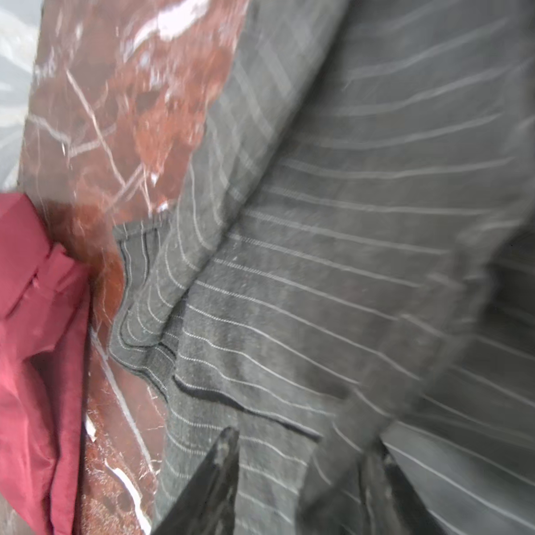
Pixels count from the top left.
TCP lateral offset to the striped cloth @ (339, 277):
0.8 inches right
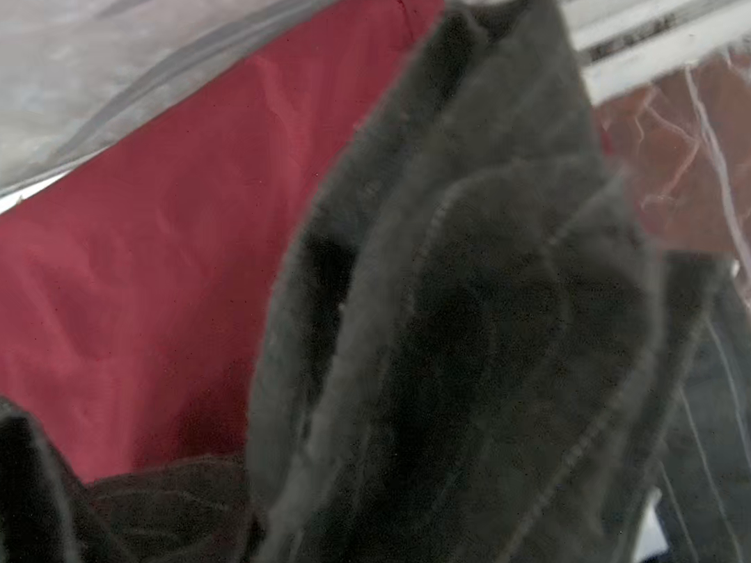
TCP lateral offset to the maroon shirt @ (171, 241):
2.3 inches left
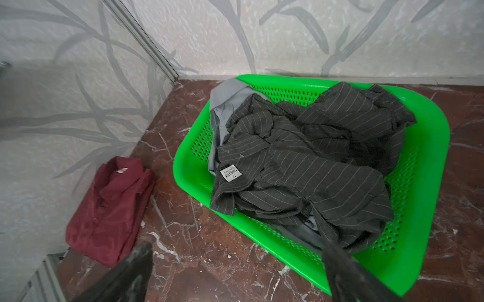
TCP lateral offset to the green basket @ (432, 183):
8.4 inches right
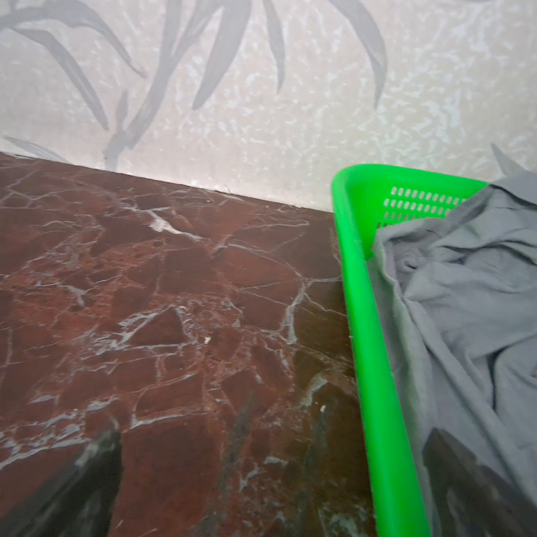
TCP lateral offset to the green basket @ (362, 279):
2.2 inches right
